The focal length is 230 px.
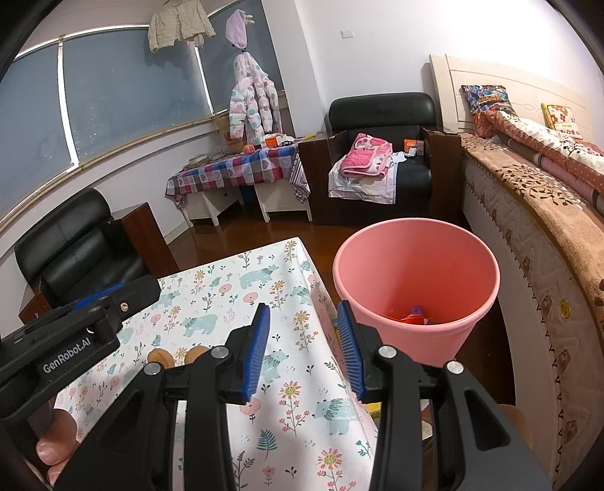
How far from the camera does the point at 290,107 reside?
1699mm

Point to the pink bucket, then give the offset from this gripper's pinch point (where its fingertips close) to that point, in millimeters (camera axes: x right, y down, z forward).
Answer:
(415, 241), offset (190, -49, 235)

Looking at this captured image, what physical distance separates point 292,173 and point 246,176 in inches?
14.00

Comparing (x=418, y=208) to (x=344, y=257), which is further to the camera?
(x=418, y=208)

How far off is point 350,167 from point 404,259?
2.914 feet

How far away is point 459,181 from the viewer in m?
0.989

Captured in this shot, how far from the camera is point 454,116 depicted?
1211 millimetres

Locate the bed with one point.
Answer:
(529, 211)

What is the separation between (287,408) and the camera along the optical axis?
0.185 m

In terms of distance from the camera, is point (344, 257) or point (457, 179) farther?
point (457, 179)

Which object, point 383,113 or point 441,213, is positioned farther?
point 383,113

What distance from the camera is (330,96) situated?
5.282 feet

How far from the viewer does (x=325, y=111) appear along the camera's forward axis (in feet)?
5.531

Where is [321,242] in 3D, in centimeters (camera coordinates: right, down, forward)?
(11.0, -3.7, 136.3)

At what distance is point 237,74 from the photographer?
52.67 inches

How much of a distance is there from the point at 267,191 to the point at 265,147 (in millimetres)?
332

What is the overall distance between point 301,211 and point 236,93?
105.0 cm

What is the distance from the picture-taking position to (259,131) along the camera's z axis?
1537mm

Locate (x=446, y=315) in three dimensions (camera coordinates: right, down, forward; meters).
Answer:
(0.267, 0.123, 0.361)
